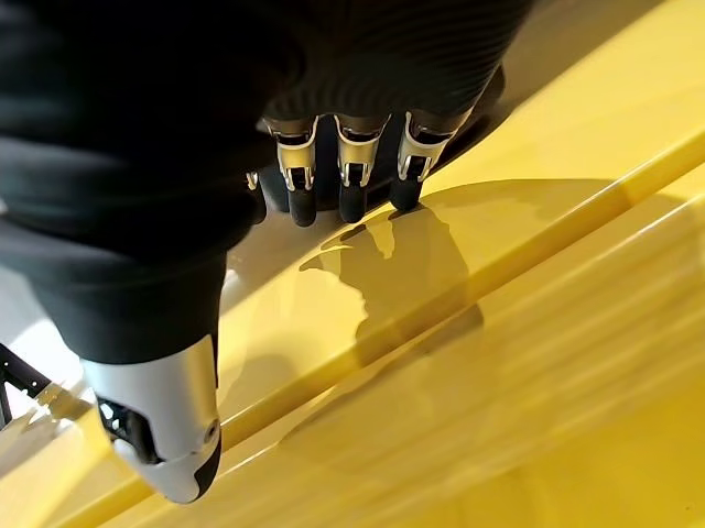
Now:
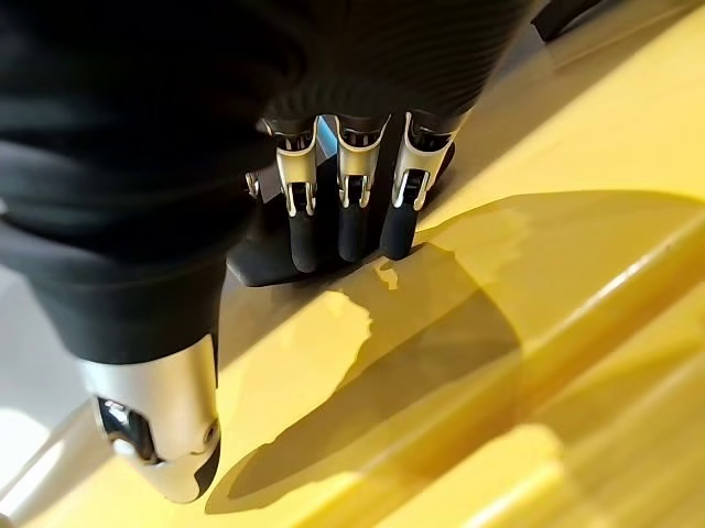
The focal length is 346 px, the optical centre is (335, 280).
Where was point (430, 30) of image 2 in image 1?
on the gripper
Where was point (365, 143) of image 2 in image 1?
on the gripper
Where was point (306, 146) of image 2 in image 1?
on the gripper
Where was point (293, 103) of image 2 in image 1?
on the gripper
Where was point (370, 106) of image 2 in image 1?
on the gripper
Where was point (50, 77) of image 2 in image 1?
on the gripper
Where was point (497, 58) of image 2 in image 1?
on the gripper
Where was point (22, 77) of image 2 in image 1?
on the gripper
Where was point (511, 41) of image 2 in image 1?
on the gripper
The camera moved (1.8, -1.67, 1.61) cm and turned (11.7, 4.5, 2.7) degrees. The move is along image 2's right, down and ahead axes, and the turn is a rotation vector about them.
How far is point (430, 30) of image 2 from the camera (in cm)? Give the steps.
Match in image 1: it moves with the camera, so can't triangulate
Depth by eye ~ 5.7 cm
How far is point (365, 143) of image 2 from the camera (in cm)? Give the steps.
Match in image 1: it moves with the camera, so can't triangulate
Depth by eye ~ 12.6 cm
